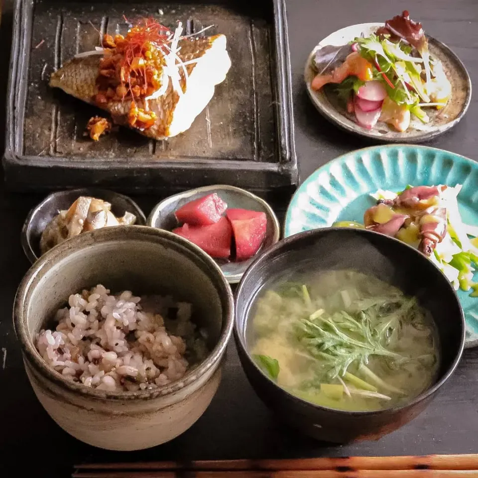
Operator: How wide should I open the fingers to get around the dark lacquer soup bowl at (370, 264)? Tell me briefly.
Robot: About 11.8 centimeters across.
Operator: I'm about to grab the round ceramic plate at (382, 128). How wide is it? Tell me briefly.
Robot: About 11.8 centimeters across.
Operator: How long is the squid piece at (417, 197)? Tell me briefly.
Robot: close to 4.2 centimeters
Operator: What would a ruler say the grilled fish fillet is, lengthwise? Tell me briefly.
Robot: Roughly 11.9 centimeters at its longest.
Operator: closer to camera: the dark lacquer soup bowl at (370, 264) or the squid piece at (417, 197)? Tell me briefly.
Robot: The dark lacquer soup bowl, it seems.
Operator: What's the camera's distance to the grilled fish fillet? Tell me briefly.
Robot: Estimated at 55.2 centimeters.
